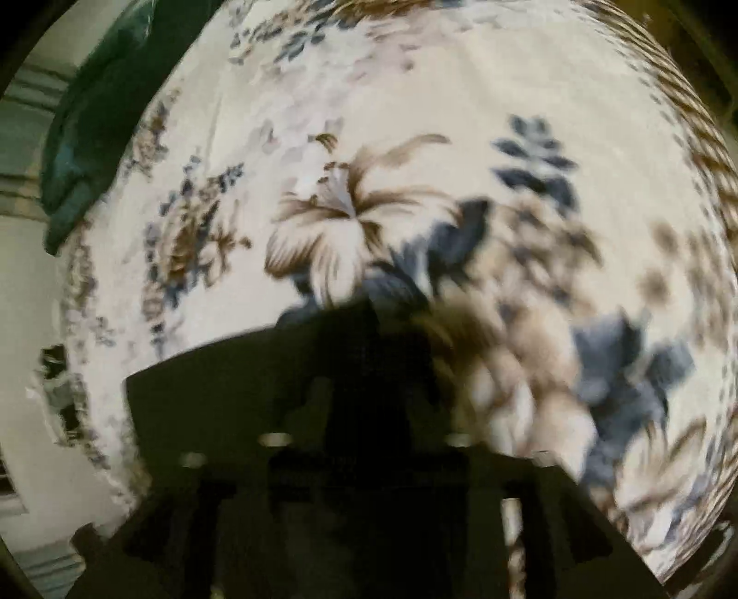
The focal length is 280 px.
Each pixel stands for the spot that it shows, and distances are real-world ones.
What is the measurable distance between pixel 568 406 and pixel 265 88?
40.6cm

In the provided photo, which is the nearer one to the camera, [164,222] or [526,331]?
[526,331]

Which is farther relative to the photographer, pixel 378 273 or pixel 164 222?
pixel 164 222

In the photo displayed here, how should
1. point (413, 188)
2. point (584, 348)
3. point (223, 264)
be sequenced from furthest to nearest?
1. point (223, 264)
2. point (413, 188)
3. point (584, 348)

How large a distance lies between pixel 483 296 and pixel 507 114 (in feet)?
0.450

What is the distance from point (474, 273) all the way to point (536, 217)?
0.181ft

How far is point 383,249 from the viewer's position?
184 mm

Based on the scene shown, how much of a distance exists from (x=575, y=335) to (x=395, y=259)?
0.404 feet

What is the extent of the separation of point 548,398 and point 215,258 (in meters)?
0.294

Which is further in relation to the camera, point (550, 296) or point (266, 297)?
point (266, 297)

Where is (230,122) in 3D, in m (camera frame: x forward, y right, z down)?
(0.263, -0.147, -0.224)

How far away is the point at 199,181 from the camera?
276 mm

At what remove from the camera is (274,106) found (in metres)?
0.236

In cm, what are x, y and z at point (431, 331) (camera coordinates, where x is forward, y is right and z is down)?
(16.8, 4.6, 1.2)

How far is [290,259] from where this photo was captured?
214 millimetres

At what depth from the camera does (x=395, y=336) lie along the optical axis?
0.176 meters

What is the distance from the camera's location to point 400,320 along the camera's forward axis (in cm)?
17.6

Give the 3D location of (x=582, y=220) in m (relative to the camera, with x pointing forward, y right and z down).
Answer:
(0.129, 0.140, -0.056)

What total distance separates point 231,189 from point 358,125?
0.461ft

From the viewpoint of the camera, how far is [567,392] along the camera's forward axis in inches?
5.15

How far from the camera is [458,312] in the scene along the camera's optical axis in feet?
0.532

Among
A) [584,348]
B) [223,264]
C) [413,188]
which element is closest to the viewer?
[584,348]

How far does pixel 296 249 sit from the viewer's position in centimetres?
21.2
